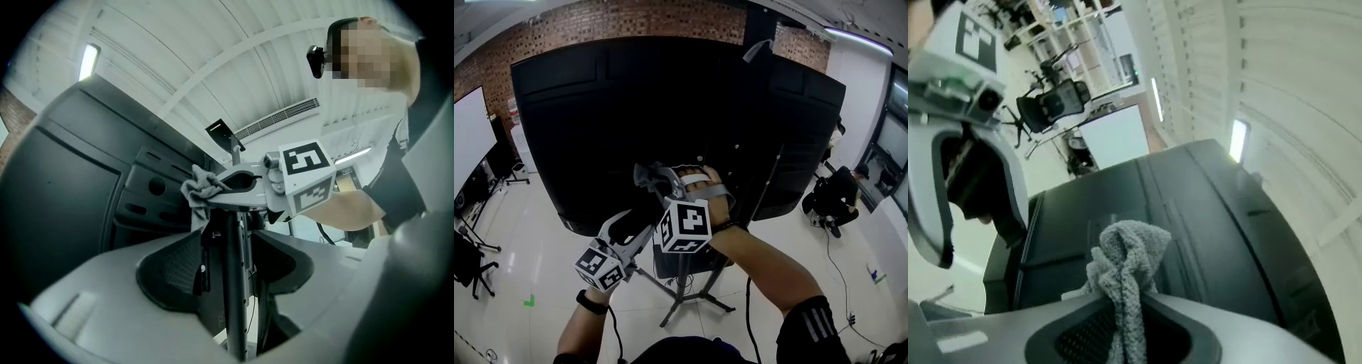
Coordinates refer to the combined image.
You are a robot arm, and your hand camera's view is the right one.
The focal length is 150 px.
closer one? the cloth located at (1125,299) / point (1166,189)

cloth located at (1125,299)

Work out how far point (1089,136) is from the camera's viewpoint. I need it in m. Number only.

2.283

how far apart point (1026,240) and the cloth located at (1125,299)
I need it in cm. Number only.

37.8

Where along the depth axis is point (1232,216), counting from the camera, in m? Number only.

0.253

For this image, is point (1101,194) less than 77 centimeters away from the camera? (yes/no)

yes

